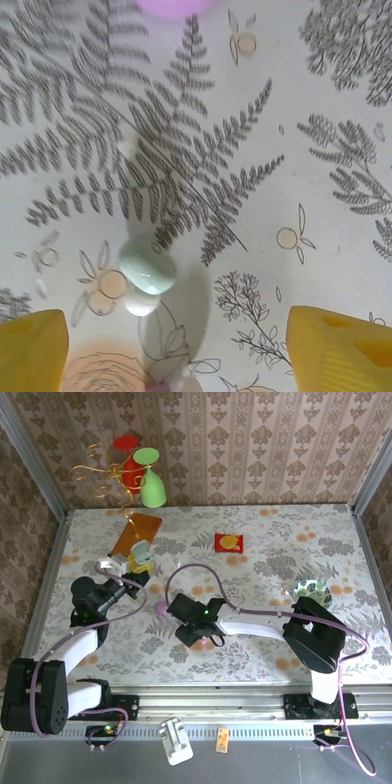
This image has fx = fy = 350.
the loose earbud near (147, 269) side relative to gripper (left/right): Left.
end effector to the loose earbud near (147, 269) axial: 0.03 metres.
